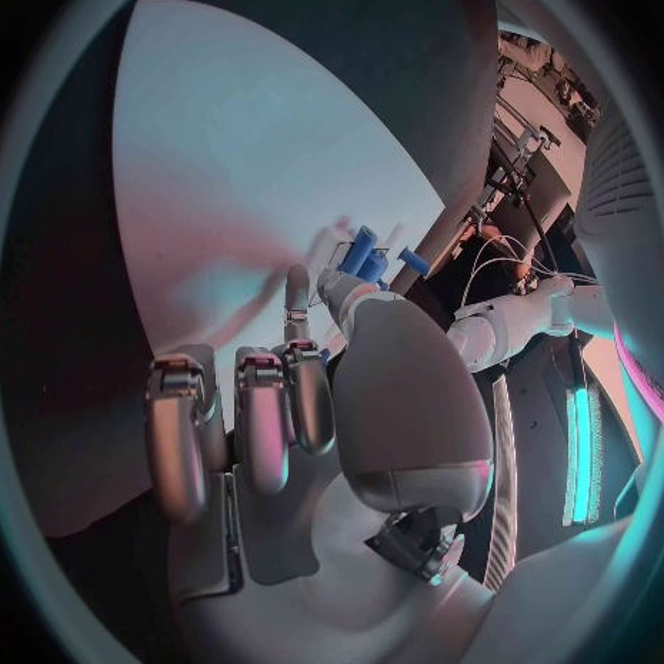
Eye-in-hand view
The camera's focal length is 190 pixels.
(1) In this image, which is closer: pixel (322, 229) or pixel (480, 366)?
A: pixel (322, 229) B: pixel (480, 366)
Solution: A
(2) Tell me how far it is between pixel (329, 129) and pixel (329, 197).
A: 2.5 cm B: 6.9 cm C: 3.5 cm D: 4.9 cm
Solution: C
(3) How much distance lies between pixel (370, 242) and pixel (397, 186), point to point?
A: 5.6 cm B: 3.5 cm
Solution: A
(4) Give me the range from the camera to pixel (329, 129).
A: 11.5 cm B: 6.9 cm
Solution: B
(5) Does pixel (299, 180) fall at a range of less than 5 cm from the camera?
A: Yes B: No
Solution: B
